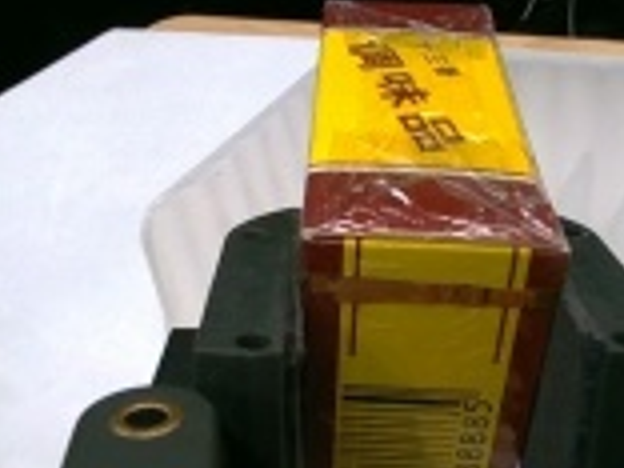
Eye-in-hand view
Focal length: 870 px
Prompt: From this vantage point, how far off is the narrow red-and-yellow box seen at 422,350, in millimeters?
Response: 87 mm.

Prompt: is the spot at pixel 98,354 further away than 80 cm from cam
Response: No.

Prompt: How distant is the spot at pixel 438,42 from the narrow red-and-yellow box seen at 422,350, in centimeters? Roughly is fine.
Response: 6 cm.

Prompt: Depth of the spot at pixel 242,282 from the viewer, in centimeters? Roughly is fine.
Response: 9 cm.

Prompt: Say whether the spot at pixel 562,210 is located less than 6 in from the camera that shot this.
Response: No.

